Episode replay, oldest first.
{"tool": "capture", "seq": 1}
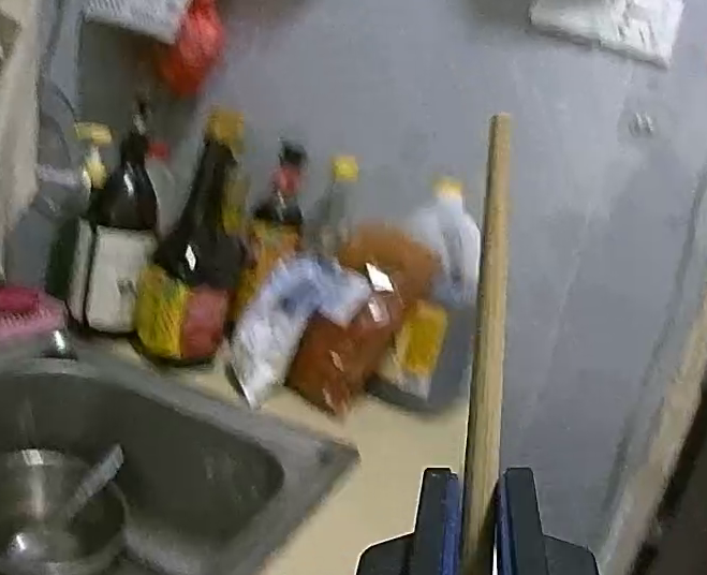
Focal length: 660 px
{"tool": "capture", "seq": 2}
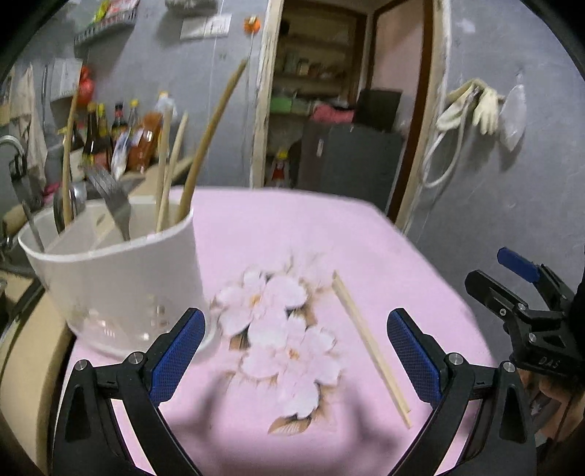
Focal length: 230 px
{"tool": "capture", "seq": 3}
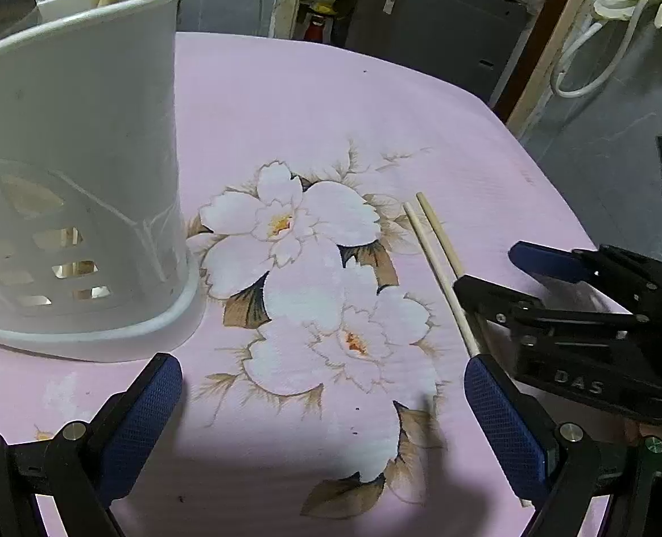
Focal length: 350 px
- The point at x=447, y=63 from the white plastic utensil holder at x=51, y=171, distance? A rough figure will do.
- approximately 51 in
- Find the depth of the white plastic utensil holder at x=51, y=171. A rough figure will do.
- approximately 2 in
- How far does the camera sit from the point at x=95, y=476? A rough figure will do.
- approximately 2 in
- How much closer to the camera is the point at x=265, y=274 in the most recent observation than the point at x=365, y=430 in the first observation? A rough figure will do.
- 19 in
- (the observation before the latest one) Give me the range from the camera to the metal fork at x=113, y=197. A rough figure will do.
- approximately 5 in
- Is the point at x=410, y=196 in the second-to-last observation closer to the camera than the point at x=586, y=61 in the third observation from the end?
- no
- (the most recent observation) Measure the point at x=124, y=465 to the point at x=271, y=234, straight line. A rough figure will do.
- approximately 5 in
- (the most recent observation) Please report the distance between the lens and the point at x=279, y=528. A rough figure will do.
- approximately 4 in
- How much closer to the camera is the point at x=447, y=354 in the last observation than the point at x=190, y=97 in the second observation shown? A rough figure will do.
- 16 in
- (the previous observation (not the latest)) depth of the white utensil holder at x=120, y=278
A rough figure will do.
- approximately 4 in
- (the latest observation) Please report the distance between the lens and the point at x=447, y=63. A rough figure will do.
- approximately 40 in
